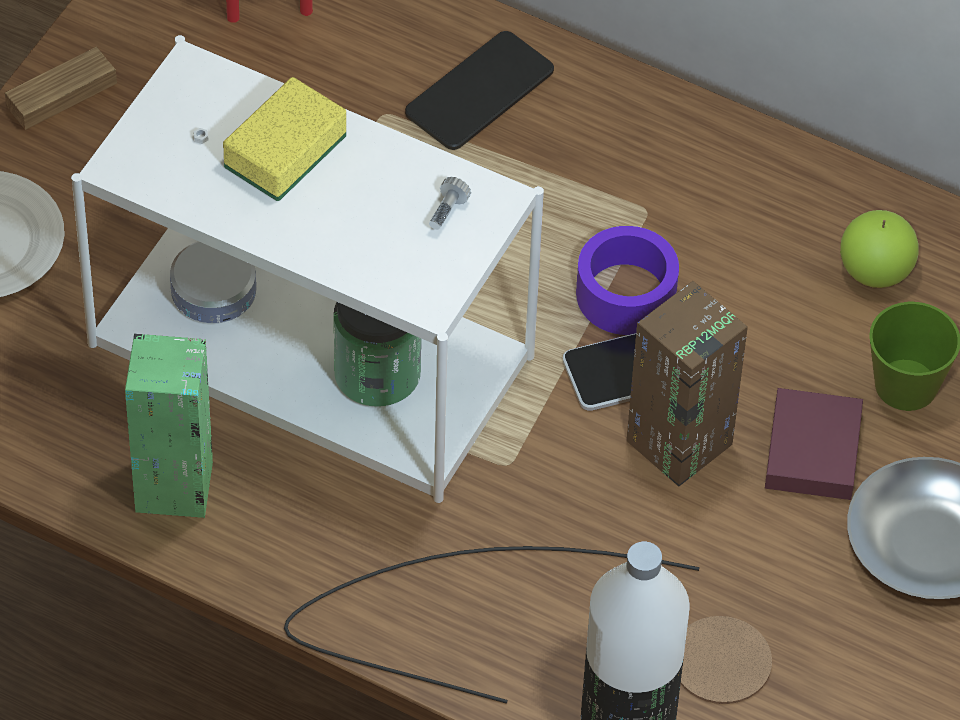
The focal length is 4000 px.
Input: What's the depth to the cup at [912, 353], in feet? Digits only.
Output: 13.0
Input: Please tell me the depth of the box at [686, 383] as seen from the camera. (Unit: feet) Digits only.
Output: 12.3
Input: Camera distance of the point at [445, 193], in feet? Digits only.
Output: 12.3
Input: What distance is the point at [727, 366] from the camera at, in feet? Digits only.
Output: 12.4
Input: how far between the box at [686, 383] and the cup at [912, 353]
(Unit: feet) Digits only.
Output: 1.1
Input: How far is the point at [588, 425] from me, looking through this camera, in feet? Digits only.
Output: 12.9
